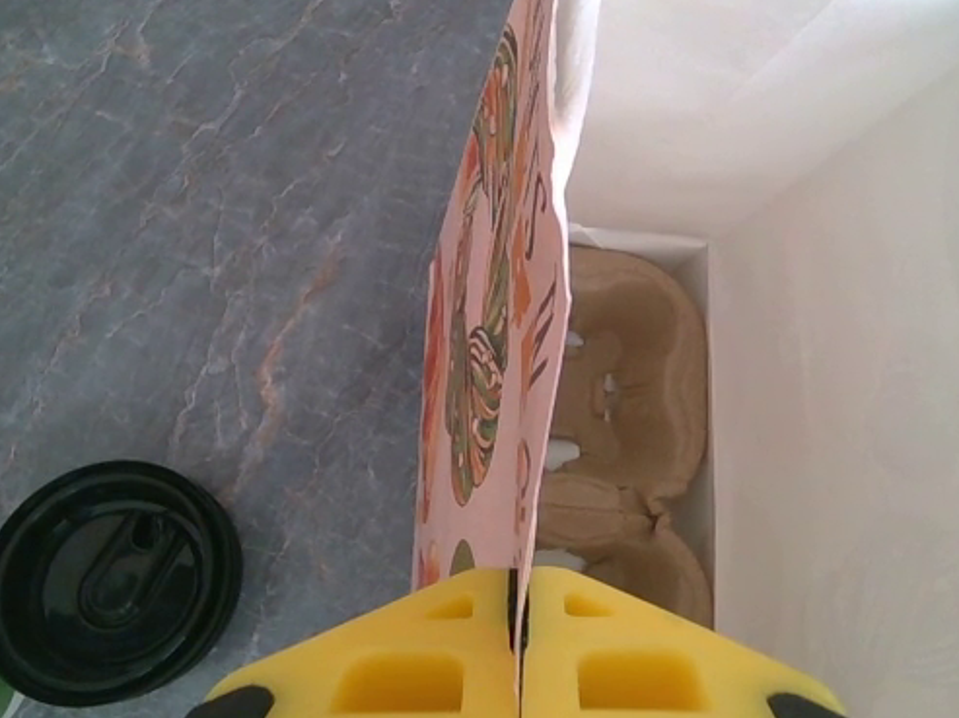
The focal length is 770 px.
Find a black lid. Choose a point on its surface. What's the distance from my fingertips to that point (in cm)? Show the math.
Where the fingertips would meet: at (517, 606), depth ≈ 9.4 cm
Black lid: at (109, 584), depth ≈ 30.5 cm
Ahead = object depth - fingertip depth = 30.5 - 9.4 = 21.1 cm
Right of the fingertips ≈ -16.1 cm
Down from the fingertips ≈ 7.1 cm
Straight-line distance = √(ahead² + right² + down²) = √(21.1² + (-16.1)² + 7.1²) = 27.5 cm
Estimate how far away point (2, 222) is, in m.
0.382
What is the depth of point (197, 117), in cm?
39.8
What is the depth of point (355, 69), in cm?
40.6
